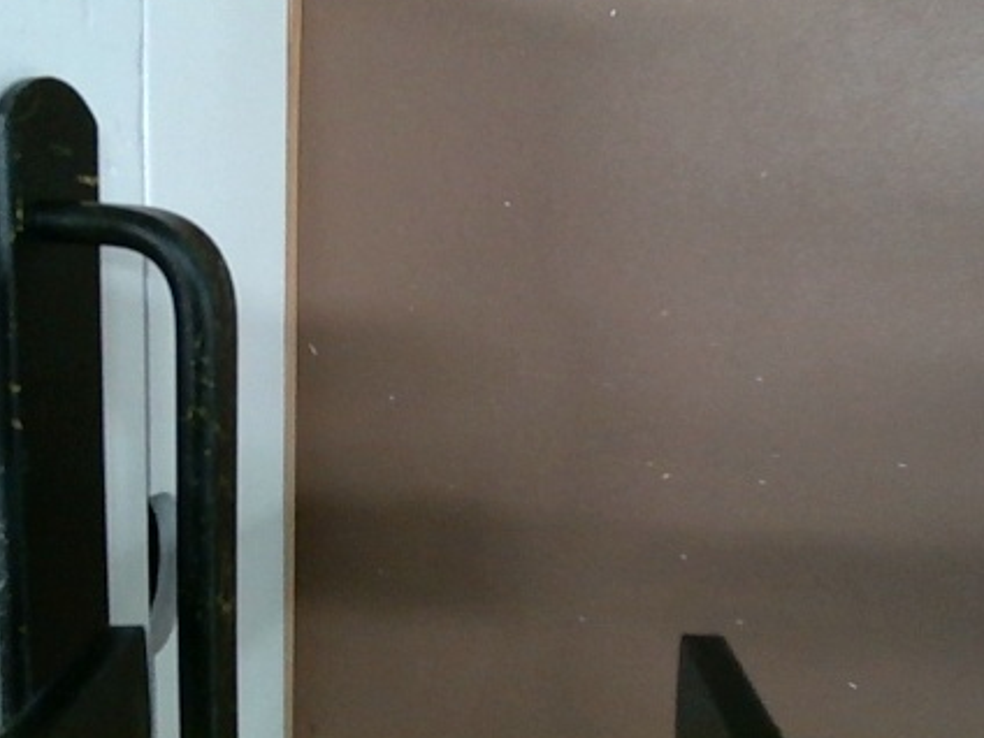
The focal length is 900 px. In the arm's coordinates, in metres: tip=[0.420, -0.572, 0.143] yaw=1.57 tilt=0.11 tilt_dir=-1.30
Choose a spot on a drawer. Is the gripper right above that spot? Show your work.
Drawer: pixel (221, 409)
Going straight down, the gripper lands at: (489, 469)
Offset right in the image ~ -0.032 m
Offset up in the image ~ 0.052 m
Image right, in the arm's axes = (cos(yaw), sin(yaw)) = (cos(1.57), sin(1.57)) = (0.001, 1.000)
Image up, in the arm's axes = (-sin(yaw), cos(yaw)) = (-1.000, 0.001)
Move = offset right * image right + offset up * image up = -0.032 * (0.001, 1.000) + 0.052 * (-1.000, 0.001) = (-0.052, -0.032) m
Target = tip + move = (0.420, -0.572) + (-0.052, -0.032) = (0.368, -0.604) m
Length of the move = sqrt((-0.052)**2 + (-0.032)**2) = 0.061 m
Lined up (within 0.02 m)? 0.061 >= 0.02, so no
